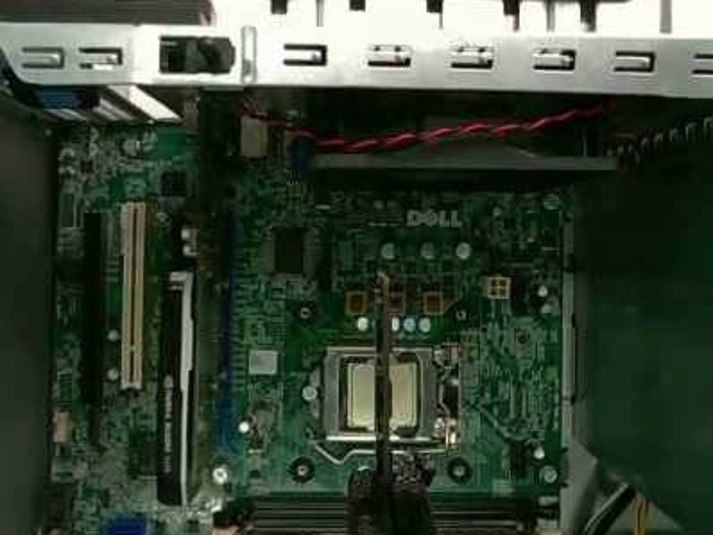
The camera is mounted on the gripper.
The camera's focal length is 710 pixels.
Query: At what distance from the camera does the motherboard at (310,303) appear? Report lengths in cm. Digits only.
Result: 34.2
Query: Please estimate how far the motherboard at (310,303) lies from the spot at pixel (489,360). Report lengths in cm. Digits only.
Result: 9.1
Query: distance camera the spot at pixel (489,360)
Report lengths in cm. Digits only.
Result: 34.6
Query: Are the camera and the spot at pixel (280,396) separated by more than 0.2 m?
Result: Yes.
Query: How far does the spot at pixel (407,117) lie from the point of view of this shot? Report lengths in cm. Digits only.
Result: 20.0
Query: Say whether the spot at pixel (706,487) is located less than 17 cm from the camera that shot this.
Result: No.
